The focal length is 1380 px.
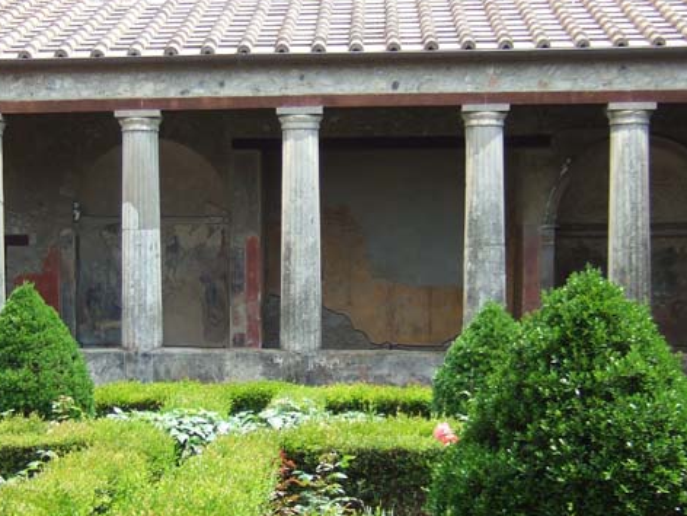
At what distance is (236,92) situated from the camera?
1387cm

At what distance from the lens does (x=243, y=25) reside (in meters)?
15.3

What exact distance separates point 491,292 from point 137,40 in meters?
4.45

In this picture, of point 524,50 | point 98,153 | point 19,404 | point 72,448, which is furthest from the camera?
point 98,153

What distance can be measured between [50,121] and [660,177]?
7226 mm

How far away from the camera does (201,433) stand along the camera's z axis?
350 inches

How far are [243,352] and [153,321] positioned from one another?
101cm

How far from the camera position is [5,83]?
1394 cm

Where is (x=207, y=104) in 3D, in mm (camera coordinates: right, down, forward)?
(-1359, -1524, 13874)

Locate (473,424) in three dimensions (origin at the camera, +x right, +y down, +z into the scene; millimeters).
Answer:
(529, 679, 5651)

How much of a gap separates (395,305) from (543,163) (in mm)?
2474

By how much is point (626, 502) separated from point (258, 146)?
39.4ft

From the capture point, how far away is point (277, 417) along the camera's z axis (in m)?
9.65

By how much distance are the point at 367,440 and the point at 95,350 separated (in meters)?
6.46

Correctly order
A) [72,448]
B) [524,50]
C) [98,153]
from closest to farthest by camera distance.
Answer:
1. [72,448]
2. [524,50]
3. [98,153]

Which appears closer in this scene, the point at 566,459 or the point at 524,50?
the point at 566,459

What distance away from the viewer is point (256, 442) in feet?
25.5

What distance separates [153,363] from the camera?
541 inches

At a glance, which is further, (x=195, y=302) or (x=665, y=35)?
(x=195, y=302)

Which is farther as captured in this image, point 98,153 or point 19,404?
point 98,153

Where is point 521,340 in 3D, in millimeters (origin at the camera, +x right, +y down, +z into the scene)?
(722, 337, 5688)

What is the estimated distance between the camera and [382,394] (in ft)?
36.1

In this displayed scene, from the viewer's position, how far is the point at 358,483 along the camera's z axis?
7768 mm
